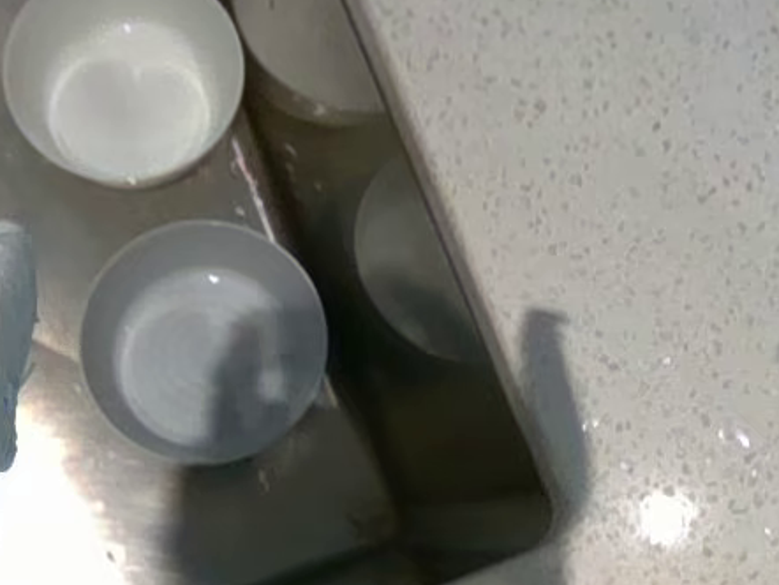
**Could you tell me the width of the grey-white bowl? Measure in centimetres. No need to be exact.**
Around 13 cm

